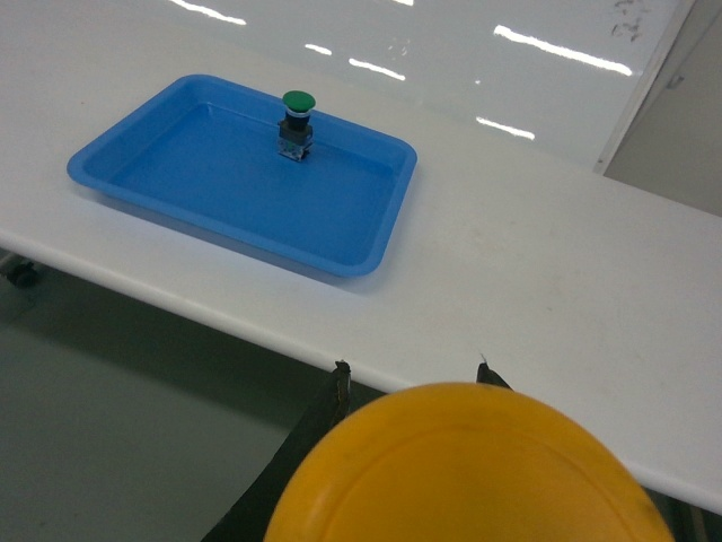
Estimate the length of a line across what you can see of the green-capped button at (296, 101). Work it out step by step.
Actual size ≈ 3.5 cm
Opposite edges: (283, 101), (315, 101)
Apparent size = 315 − 283 = 32 px
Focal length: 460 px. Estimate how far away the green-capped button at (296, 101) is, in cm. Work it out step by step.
Depth = focal length × actual size / apparent size = 460 × 3.5 / 32 = 50.3 cm
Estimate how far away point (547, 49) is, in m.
0.674
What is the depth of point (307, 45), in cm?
73.4
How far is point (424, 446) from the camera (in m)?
0.070
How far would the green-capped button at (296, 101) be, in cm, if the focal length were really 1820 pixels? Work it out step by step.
Depth = focal length × actual size / apparent size = 1820 × 3.5 / 32 = 199.1 cm
